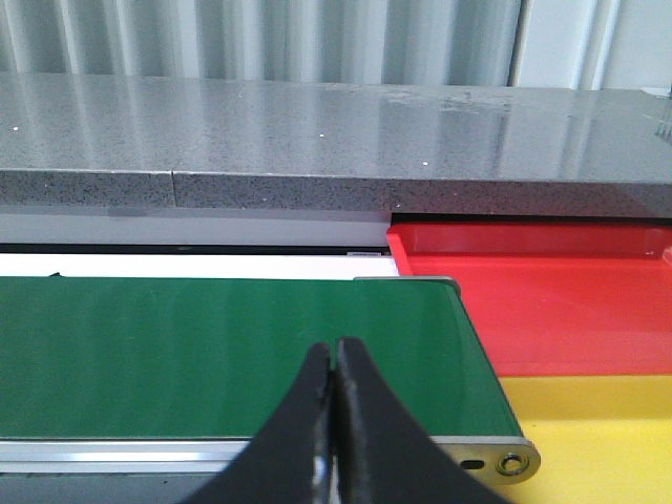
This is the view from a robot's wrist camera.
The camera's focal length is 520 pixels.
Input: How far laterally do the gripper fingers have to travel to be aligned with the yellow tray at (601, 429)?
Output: right by 0.171 m
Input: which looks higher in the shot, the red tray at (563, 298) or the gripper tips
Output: the red tray at (563, 298)
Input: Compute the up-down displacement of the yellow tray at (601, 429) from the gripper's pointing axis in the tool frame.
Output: down by 0.166 m
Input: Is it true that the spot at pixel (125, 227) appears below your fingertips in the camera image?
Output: no
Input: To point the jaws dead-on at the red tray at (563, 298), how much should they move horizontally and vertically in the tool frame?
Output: right by 0.211 m / down by 0.152 m
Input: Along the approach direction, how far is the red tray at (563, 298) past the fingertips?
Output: 0.342 m
